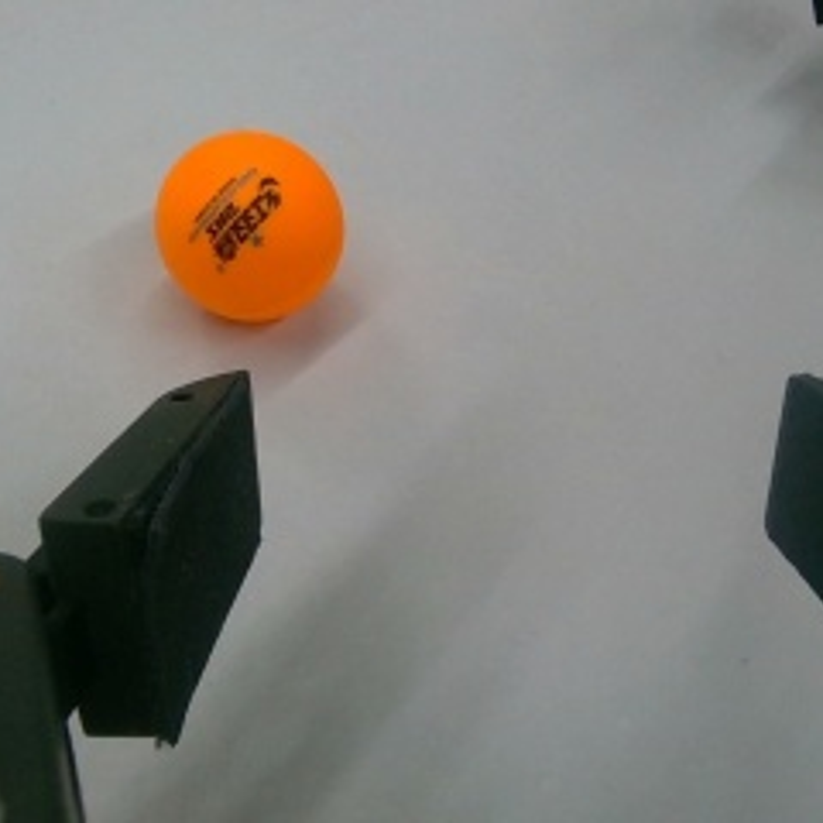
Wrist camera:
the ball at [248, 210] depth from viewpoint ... 14cm.
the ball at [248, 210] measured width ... 4cm.
